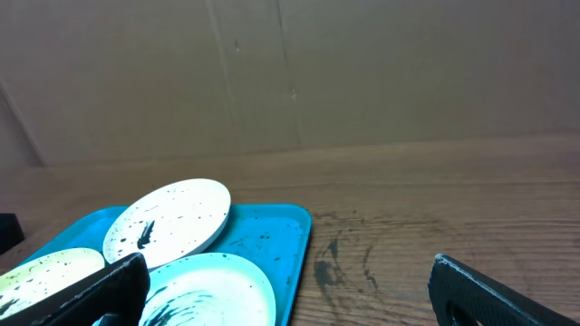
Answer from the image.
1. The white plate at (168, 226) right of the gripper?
no
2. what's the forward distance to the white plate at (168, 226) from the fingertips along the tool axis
28.4 cm
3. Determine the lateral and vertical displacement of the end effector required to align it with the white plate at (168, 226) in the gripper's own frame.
18.0 cm left, then 19.8 cm down
